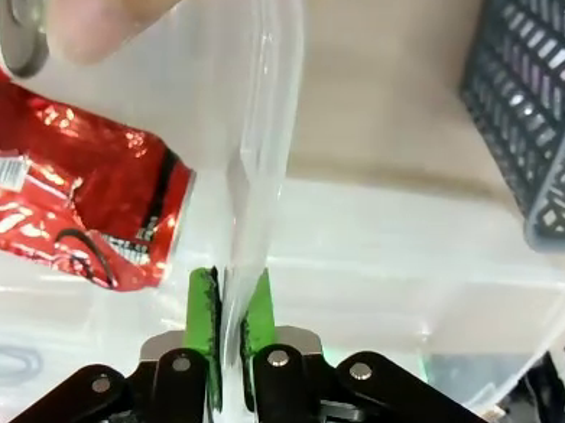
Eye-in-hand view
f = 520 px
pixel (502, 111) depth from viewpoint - 26.9 cm
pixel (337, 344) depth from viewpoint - 48.9 cm
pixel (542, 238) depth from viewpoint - 24.7 cm
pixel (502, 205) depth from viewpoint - 39.7 cm
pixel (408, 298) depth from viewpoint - 45.6 cm
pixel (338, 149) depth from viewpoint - 34.6 cm
